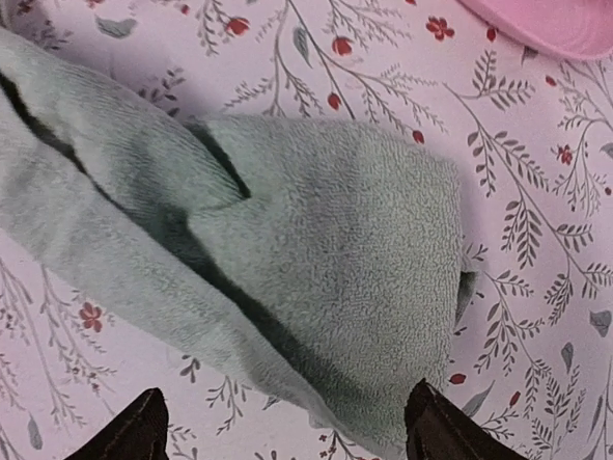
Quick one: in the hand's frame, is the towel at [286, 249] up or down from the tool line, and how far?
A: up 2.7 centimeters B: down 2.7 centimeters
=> A
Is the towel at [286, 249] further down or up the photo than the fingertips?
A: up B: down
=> A
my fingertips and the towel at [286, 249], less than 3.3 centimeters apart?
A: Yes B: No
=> B
